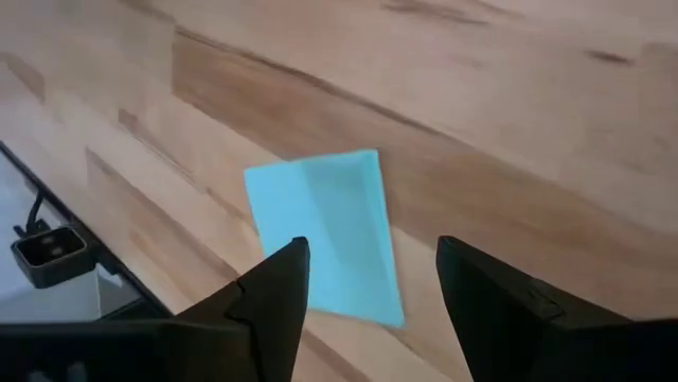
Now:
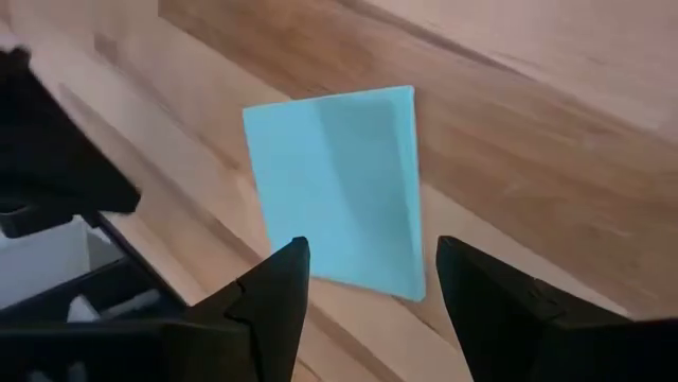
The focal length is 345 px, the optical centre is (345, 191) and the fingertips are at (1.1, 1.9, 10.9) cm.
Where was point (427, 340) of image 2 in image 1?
[409, 360]
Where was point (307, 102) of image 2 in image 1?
[296, 163]
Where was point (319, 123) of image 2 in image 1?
[305, 179]
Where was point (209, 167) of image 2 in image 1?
[218, 217]
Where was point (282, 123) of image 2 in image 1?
[277, 180]
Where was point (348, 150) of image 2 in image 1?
[330, 200]
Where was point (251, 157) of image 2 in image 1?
[251, 207]
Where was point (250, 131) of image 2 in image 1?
[251, 186]
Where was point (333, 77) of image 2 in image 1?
[315, 143]
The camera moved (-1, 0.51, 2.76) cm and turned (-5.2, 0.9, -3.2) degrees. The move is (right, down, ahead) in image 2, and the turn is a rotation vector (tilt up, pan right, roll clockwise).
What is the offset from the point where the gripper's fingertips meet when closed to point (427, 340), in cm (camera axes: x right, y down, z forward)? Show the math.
Same point in image 1: (409, 360)
Lens distortion: small
Without the rotation = (409, 360) rotated by (5.2, -0.9, 3.2) degrees = (393, 325)
Shift in x = 393 − 427 = -34 px
Pixels from centre = 393 − 345 = 48 px
Depth = (focal length × move right − pixels from centre × move ahead) / shift = (345 × (-1) − 48 × 2.76) / (-34) = (-345 − 132.48) / (-34) = -477.48 / (-34) = 14.0 cm
Right of the camera = (x − centre x) × depth / focal length = (427 − 345) × 14.0 / 345 = 3.3 cm
Down from the camera = (y − centre y) × depth / focal length = (340 − 191) × 14.0 / 345 = 6.0 cm
From the fingertips = (right, down, depth) − fingertips = (3.3, 6.0, 14.0) − (1.1, 1.9, 10.9) = (2.2, 4.1, 3.1) cm
Would the fingertips close on that exact spot? no
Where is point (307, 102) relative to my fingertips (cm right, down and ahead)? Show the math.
Same point in image 1: (296, 163)
Lens distortion: small
Without the rotation = (296, 163) rotated by (5.2, -0.9, 3.2) degrees = (292, 128)
Shift in y = 128 − 102 = 26 px
Pixels from centre = 128 − 191 = -63 px
Depth = (focal length × move down − pixels from centre × move ahead) / shift = (345 × 0.51 − (-63) × 2.76) / 26 = (175.95 − (-173.88)) / 26 = 349.83 / 26 = 13.5 cm
Right of the camera = (x − centre x) × depth / focal length = (307 − 345) × 13.5 / 345 = -1.5 cm
Down from the camera = (y − centre y) × depth / focal length = (102 − 191) × 13.5 / 345 = -3.5 cm
From the fingertips = (right, down, depth) − fingertips = (-1.5, -3.5, 13.5) − (1.1, 1.9, 10.9) = (-2.6, -5.4, 2.6) cm
Would the fingertips close on that exact spot? no
